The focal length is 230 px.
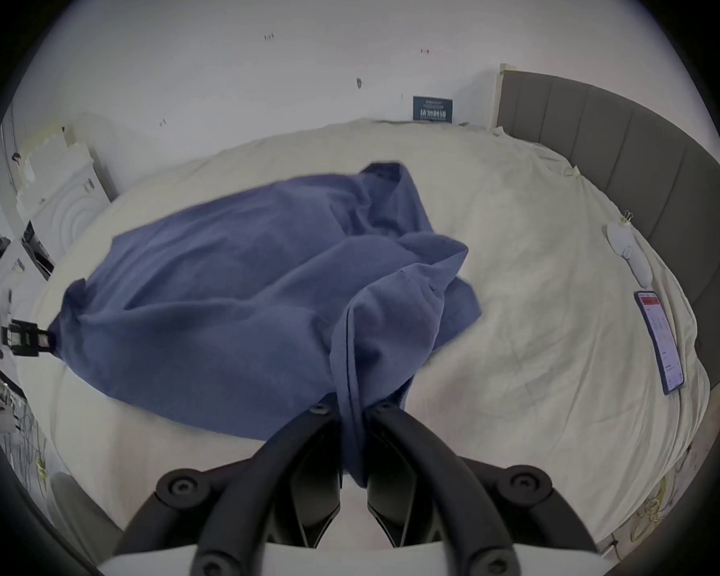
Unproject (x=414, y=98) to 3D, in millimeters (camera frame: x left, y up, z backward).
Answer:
(-233, 798, -736)

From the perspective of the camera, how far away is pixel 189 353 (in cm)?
16.6

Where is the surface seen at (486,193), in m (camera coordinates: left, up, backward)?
(-0.195, 0.147, -0.302)

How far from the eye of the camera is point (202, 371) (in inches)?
6.21

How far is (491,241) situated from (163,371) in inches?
14.82

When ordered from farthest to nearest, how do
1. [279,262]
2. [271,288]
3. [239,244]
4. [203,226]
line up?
[203,226] → [239,244] → [279,262] → [271,288]

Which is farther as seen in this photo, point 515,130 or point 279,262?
point 515,130

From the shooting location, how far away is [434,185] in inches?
12.61

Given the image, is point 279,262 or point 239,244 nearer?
point 279,262

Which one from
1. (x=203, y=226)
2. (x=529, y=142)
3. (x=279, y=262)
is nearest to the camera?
(x=279, y=262)

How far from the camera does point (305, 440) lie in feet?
0.207

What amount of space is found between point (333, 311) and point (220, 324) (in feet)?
0.345

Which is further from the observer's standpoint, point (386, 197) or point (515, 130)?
point (515, 130)

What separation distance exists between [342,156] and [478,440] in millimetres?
503

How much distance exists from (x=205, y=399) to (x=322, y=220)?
206mm

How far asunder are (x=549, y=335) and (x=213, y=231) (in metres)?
0.410

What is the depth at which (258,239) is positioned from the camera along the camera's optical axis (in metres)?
0.240

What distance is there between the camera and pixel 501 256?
0.224 meters

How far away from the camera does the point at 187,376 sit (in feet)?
0.509

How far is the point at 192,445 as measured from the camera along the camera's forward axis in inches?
5.03

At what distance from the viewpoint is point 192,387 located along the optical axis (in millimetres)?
151

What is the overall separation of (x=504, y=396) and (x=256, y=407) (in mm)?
188

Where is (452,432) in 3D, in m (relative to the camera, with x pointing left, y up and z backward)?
(-0.065, -0.099, -0.130)
